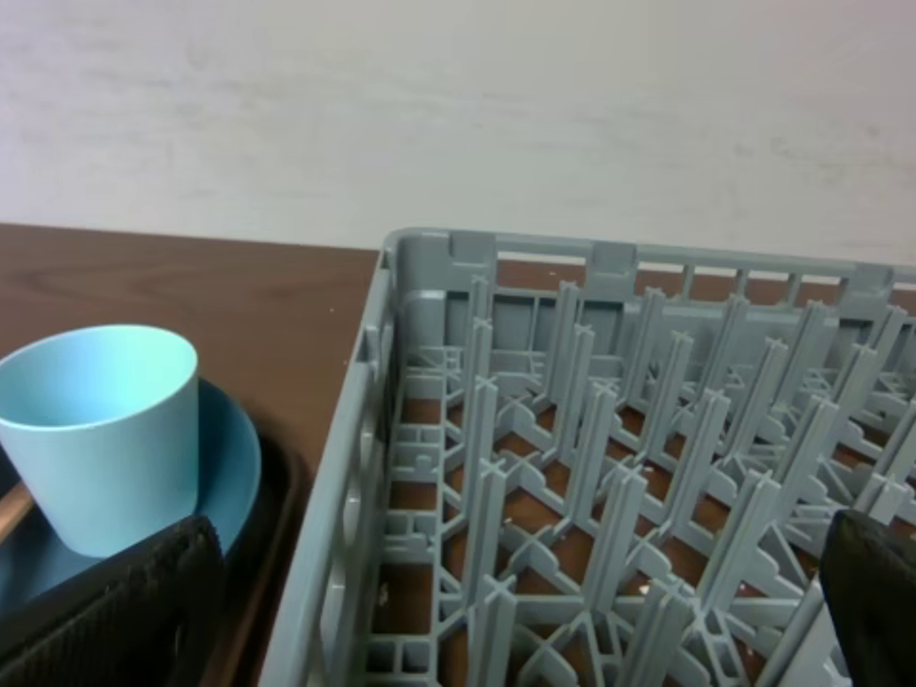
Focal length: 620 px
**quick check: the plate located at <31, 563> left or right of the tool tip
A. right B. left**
B. left

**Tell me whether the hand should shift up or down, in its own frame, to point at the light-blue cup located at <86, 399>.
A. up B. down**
B. down

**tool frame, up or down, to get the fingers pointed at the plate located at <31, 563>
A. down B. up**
A. down

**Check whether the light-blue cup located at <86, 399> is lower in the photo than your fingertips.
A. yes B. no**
B. no

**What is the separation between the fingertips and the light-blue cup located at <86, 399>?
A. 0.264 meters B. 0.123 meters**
A. 0.264 meters

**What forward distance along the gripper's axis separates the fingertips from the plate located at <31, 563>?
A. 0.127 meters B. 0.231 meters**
A. 0.127 meters

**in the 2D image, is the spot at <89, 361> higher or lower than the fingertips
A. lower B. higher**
B. higher

